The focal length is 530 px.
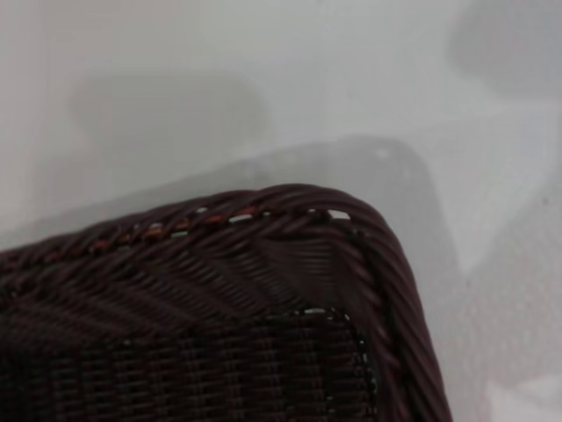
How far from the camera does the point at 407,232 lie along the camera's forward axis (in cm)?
29.9

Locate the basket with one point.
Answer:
(220, 300)

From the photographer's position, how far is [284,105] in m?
0.313

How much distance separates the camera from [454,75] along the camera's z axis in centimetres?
29.9

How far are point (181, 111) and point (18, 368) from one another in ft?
0.583

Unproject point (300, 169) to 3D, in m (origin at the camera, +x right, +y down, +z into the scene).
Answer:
(0.008, -0.025, 0.309)

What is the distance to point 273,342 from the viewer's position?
0.296 meters

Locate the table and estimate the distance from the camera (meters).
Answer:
[176,61], 0.322 meters

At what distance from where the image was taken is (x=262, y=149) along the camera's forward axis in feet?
1.025

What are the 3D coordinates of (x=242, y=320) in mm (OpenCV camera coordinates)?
(-25, 61, 299)

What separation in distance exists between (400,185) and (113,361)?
192 mm

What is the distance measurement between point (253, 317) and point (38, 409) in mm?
134

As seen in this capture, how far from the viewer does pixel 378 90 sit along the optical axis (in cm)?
30.6

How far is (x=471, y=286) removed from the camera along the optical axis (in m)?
0.292

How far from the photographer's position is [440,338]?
11.52 inches

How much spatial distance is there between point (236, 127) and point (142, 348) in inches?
5.46
